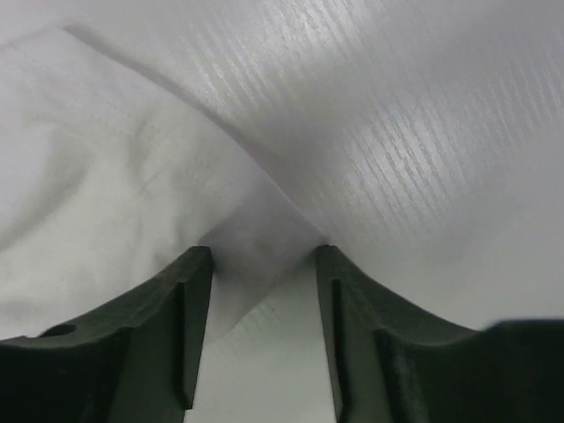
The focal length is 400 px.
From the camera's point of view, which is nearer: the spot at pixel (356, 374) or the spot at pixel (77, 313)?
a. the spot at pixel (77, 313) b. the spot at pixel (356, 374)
b
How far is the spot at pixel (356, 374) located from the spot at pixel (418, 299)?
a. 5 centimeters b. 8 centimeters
b
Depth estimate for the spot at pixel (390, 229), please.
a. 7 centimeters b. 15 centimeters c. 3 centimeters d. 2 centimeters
b
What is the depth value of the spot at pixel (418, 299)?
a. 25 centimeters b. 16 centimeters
b
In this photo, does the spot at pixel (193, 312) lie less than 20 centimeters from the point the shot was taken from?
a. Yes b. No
a
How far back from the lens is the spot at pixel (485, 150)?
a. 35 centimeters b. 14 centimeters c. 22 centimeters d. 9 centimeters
b
